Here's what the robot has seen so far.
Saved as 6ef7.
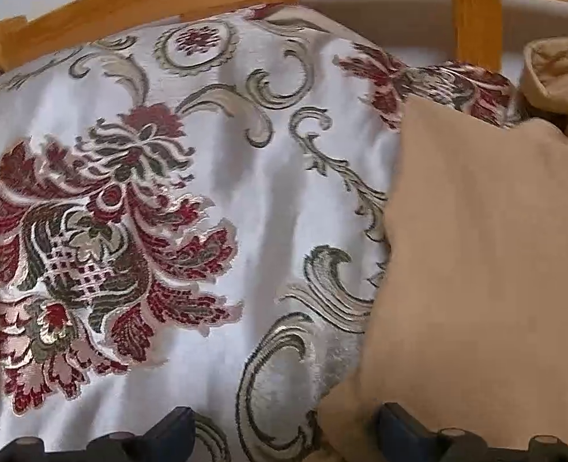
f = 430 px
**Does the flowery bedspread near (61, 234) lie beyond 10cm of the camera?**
yes

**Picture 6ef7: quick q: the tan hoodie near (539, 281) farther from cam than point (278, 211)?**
no

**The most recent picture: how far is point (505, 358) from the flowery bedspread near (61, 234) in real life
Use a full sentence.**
The Euclidean distance from the flowery bedspread near (61, 234) to point (505, 358) measures 22.2cm.

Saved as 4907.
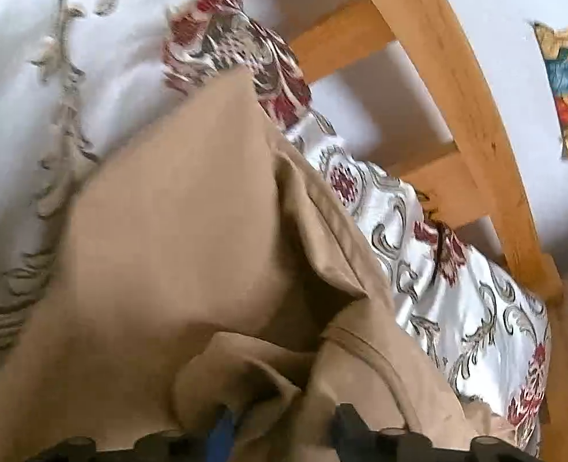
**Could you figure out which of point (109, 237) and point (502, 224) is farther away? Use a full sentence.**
Between point (109, 237) and point (502, 224), the more distant from the lens is point (502, 224).

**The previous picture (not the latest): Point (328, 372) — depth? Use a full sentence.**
From the look of it, point (328, 372) is 18.2cm from the camera.

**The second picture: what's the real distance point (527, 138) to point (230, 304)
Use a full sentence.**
distance from point (527, 138) to point (230, 304) is roughly 47.5cm

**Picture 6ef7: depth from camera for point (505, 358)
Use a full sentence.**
The depth of point (505, 358) is 15.4cm.

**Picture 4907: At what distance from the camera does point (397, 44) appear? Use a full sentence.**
Point (397, 44) is at a depth of 35.2cm.

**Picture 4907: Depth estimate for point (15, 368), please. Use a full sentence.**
The z-distance from the camera to point (15, 368) is 11.0cm.

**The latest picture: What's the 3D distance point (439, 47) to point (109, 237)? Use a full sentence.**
The straight-line distance between point (439, 47) and point (109, 237) is 31.2cm.

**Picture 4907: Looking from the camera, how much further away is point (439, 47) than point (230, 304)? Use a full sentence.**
From the camera, point (439, 47) is more distant than point (230, 304) by 15.0cm.

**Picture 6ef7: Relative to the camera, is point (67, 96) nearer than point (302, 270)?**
no

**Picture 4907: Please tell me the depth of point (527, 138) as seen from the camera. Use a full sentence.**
Along the camera's viewing axis, point (527, 138) is 48.3cm out.

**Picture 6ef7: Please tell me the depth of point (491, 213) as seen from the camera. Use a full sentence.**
From where the picture was taken, point (491, 213) is about 20.3cm away.

